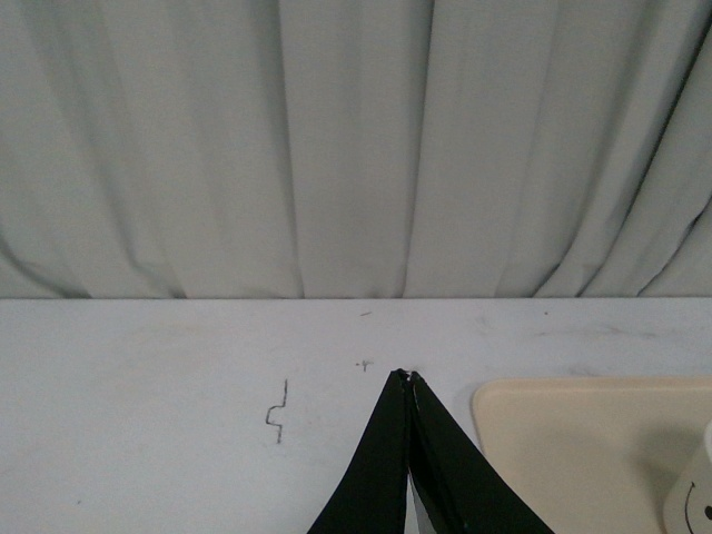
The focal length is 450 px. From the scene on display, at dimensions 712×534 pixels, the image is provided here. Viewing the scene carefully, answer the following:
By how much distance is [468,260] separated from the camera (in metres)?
0.488

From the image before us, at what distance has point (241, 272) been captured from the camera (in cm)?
49.9

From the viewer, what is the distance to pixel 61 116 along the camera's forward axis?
0.376 metres

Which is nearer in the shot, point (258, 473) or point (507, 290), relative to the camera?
point (258, 473)

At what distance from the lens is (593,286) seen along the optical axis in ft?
1.739

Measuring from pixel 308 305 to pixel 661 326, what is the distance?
1.329ft

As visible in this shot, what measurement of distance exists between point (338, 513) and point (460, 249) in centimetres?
43.4

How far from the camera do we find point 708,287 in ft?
1.742

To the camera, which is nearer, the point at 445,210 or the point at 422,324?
the point at 445,210

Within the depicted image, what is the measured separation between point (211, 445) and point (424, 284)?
0.915ft

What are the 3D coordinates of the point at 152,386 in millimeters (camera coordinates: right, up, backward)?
(-195, -109, -424)

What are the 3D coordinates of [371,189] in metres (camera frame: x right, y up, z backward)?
(0.015, 0.079, -0.422)

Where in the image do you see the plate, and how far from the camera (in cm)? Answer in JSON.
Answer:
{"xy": [579, 435], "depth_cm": 37.5}

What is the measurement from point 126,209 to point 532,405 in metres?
0.438

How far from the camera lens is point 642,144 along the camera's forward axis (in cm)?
41.0

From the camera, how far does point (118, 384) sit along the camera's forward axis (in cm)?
42.6

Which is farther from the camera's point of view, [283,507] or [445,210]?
[445,210]

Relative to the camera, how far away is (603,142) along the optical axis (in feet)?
1.342
